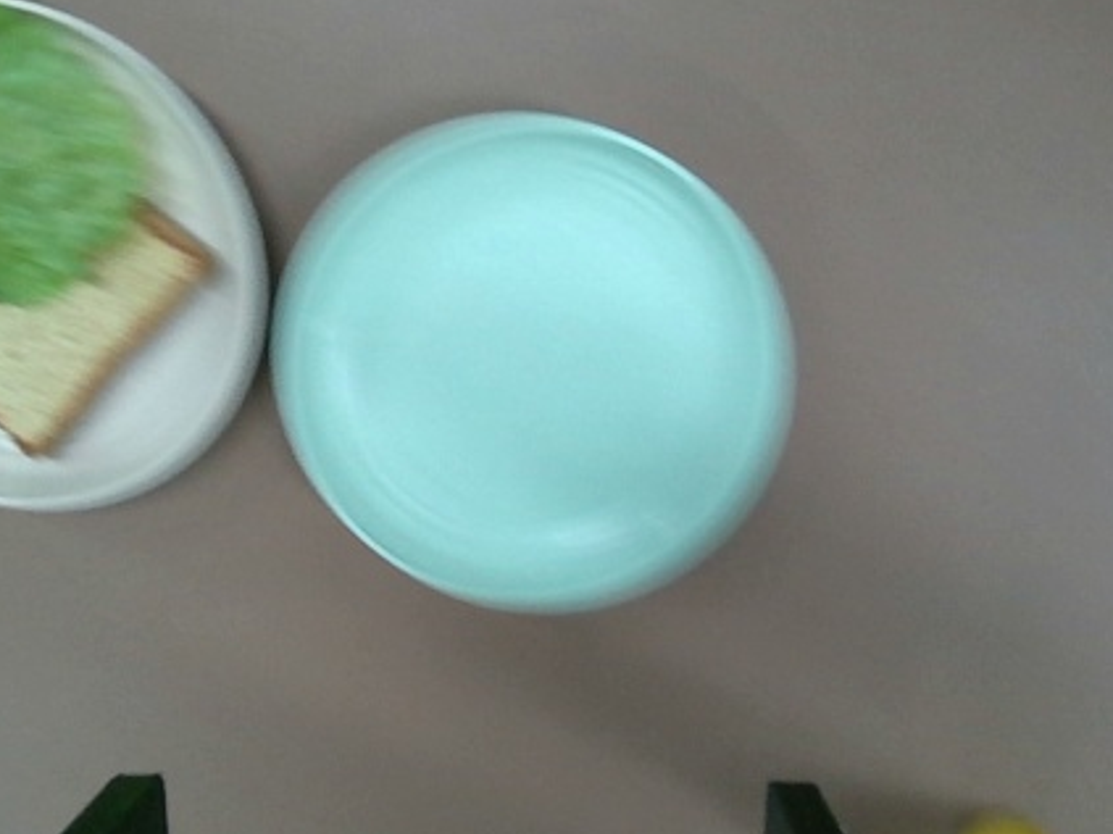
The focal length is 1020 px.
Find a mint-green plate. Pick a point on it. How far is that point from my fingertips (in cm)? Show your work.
Where the fingertips would meet: pixel (475, 806), depth ≈ 16.4 cm
Mint-green plate: pixel (532, 353), depth ≈ 42.0 cm
Forward = object depth − fingertip depth = 42.0 − 16.4 = 25.6 cm
Right of the fingertips ≈ 0.7 cm
Down from the fingertips ≈ -9.3 cm
Distance = √(forward² + right² + down²) = √(25.6² + 0.7² + (-9.3)²) = 27.2 cm
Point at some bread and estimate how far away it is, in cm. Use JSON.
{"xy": [38, 364], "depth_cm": 40.4}
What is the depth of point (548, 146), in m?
0.380
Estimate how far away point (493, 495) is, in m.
0.438
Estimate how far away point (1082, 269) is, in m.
0.416
